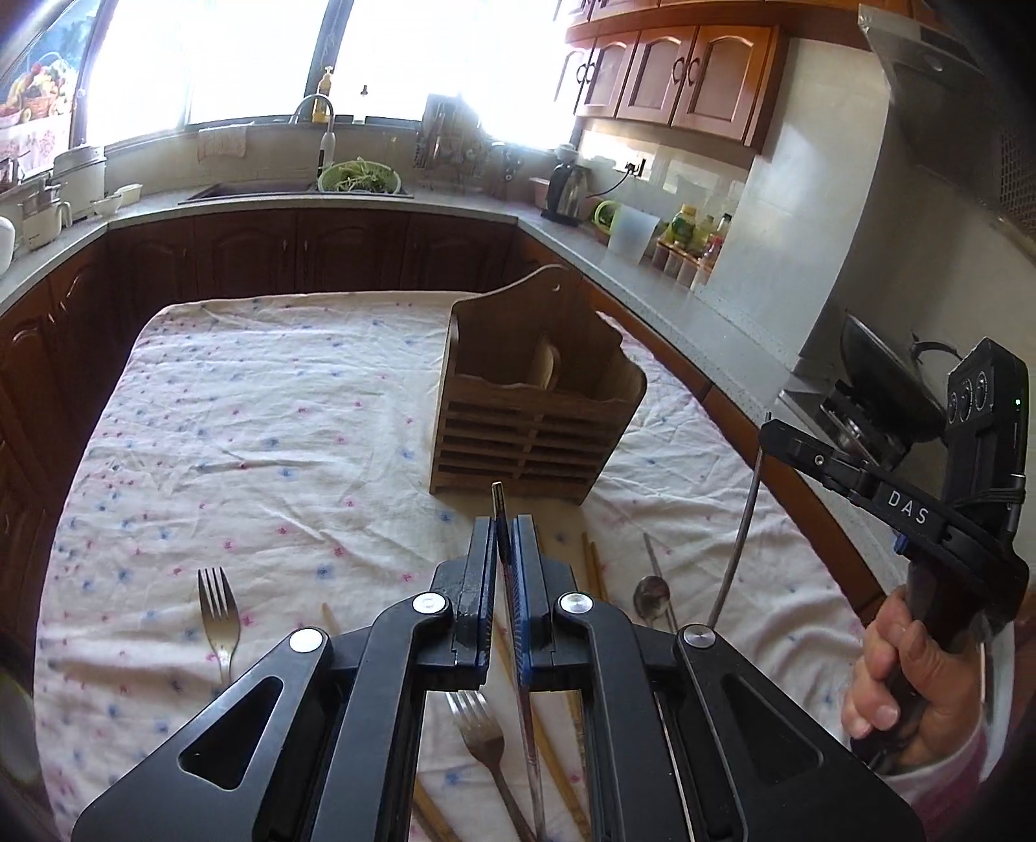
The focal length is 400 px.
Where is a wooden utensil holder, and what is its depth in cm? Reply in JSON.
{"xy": [541, 393], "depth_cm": 27.4}
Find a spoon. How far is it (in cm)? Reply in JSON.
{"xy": [653, 592], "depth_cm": 27.8}
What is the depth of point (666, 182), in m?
1.241
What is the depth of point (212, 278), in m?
0.976
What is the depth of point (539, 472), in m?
0.326
